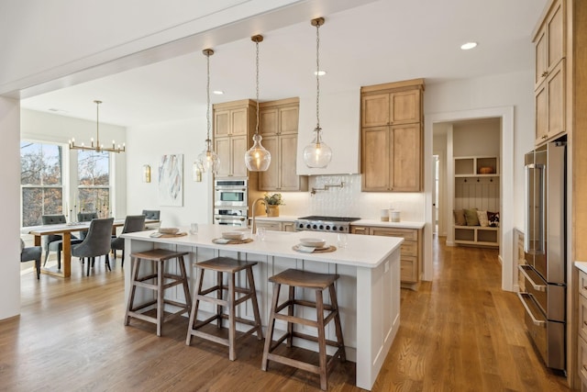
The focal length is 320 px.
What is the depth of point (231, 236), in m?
2.888
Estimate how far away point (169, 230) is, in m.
3.299
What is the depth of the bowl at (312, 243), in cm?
247.5
